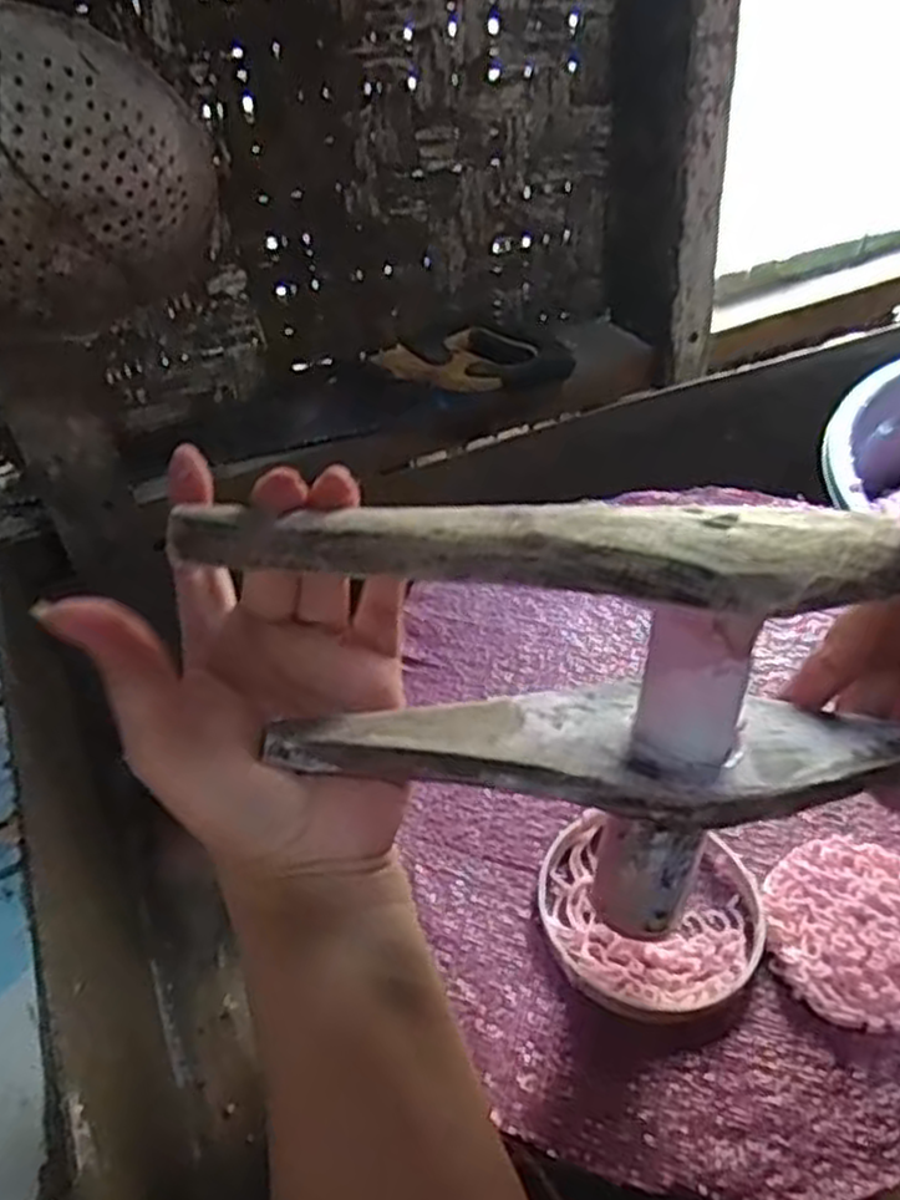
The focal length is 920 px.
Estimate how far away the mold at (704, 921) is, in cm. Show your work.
Opposite edges: (537, 917), (764, 917)
Actual span ≈ 9.2 cm
Span in the image = 764 - 537 = 227 px
Distance from the camera = focal length × actual span / span in the image = 920 × 9.2 / 227 = 37.3 cm
